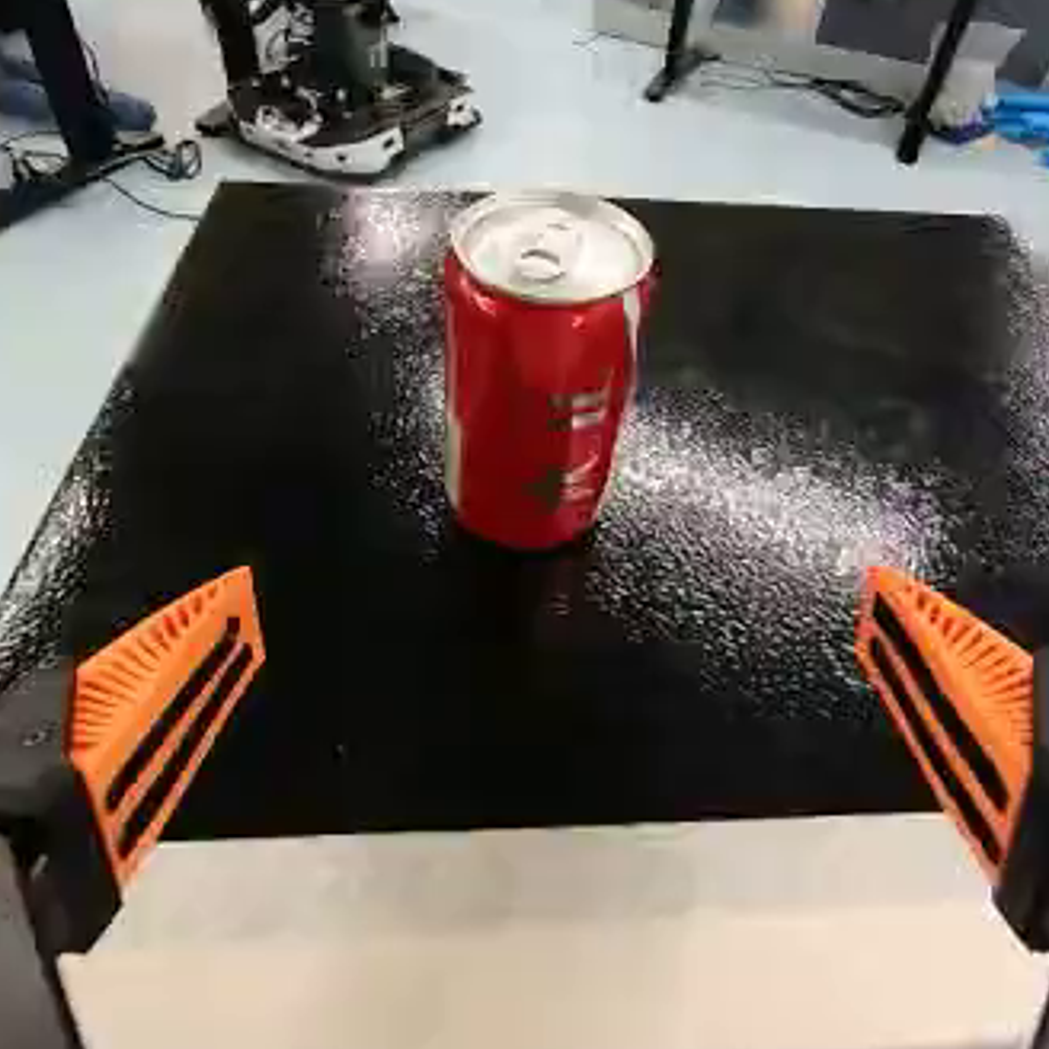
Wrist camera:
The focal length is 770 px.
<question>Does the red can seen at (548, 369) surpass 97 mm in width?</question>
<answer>Nope.</answer>
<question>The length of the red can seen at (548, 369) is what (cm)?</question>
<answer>11.5 cm.</answer>
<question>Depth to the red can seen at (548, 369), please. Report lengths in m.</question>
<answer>0.209 m.</answer>
